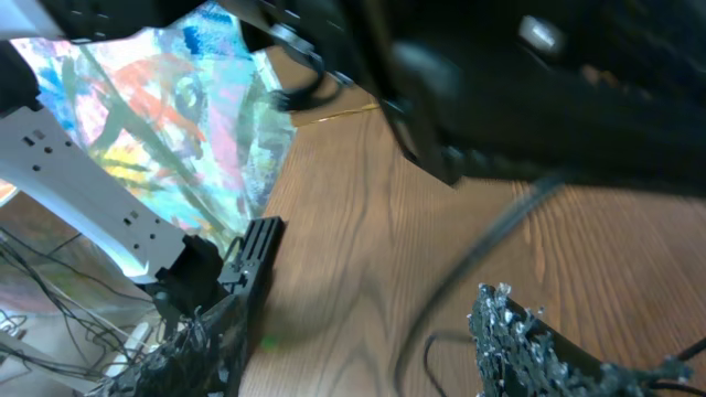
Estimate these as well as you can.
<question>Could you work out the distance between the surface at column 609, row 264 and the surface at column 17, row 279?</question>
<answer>about 225.7 cm</answer>
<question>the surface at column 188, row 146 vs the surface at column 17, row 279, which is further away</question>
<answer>the surface at column 17, row 279</answer>
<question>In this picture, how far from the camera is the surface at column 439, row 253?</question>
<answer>about 50.1 cm</answer>
